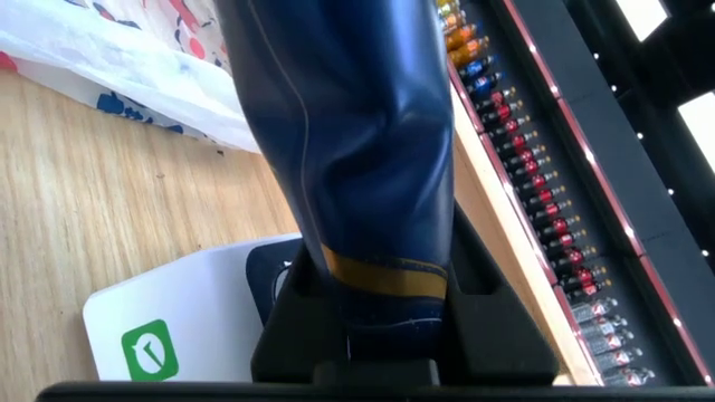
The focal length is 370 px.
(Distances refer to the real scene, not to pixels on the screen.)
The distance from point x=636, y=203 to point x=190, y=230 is 113.0 inches.
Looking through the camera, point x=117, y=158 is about 6.7 inches away.
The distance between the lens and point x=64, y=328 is 4.8 inches.
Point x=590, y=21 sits 103.1 inches from the camera.
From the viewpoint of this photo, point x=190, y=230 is 7.5 inches away.
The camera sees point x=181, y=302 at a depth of 4.5 inches.
